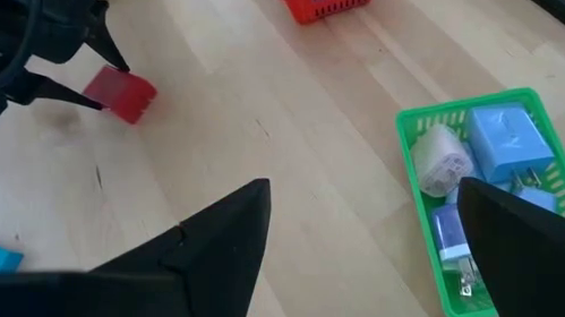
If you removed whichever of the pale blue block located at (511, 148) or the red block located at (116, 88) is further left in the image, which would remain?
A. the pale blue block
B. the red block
A
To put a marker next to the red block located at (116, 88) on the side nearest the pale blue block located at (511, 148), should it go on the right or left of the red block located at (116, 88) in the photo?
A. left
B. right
B
